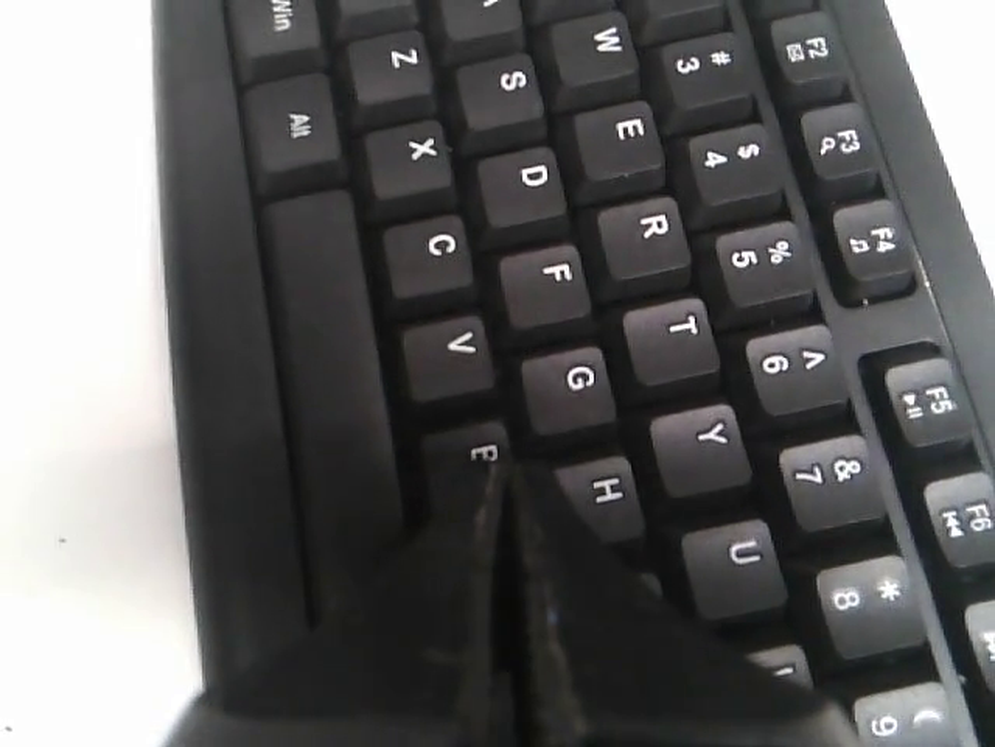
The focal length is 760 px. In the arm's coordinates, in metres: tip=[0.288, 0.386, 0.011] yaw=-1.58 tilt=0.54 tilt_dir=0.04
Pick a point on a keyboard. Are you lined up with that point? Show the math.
Keyboard: pixel (644, 248)
Going straight down, the gripper lands at: (506, 555)
Offset right in the image: about 0.024 m
Offset up in the image: about 0.053 m
Image right, in the arm's axes = (cos(yaw), sin(yaw)) = (cos(-1.58), sin(-1.58)) = (-0.009, -1.000)
Image up, in the arm's axes = (-sin(yaw), cos(yaw)) = (1.000, -0.009)
Move = offset right * image right + offset up * image up = 0.024 * (-0.009, -1.000) + 0.053 * (1.000, -0.009) = (0.053, -0.024) m
Target = tip + move = (0.288, 0.386) + (0.053, -0.024) = (0.341, 0.362) m
Distance to move = sqrt(0.053^2 + (-0.024)^2) = 0.058 m
Lined up (within 0.02 m)? 0.058 >= 0.02, so no
